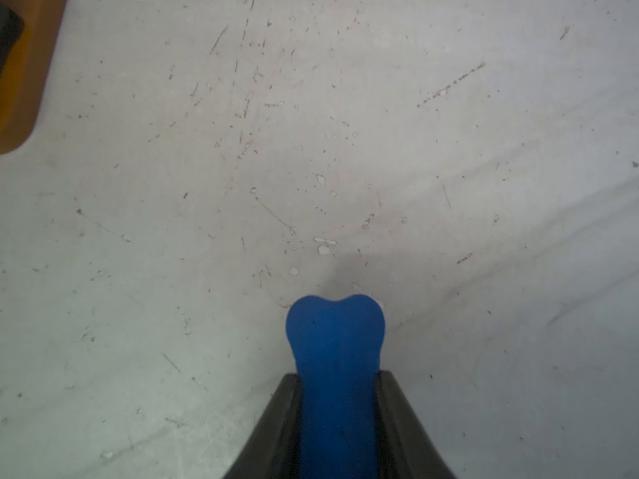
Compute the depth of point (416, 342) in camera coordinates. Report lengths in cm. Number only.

13.4

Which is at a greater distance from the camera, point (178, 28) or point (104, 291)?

point (178, 28)

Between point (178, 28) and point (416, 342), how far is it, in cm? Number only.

21.1

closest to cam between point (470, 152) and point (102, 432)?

point (102, 432)

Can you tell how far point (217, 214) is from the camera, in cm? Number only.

14.3

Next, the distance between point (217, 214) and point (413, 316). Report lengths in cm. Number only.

11.3

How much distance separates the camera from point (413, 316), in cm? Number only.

13.6

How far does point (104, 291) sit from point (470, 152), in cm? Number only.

20.4

